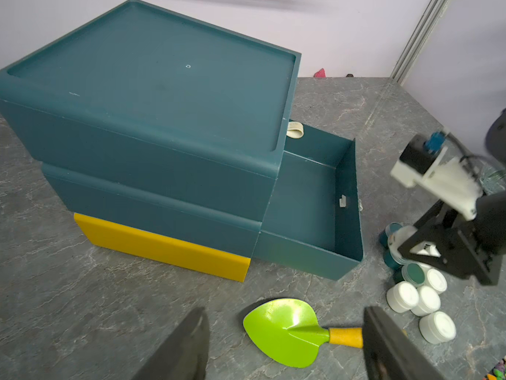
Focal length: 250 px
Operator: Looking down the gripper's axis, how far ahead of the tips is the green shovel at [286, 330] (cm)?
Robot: ~13.8cm
